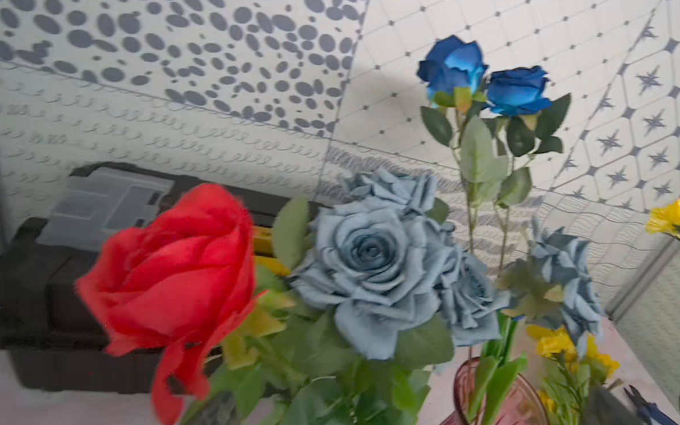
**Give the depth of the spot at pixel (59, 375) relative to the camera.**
48.0 cm.

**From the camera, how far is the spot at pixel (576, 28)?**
49.3 cm.

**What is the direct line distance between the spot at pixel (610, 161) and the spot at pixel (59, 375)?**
84.1 cm.

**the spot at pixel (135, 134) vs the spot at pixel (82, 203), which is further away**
The spot at pixel (135, 134).

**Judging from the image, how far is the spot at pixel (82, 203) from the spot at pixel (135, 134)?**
11.7 cm.

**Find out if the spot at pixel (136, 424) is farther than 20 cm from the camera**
Yes.

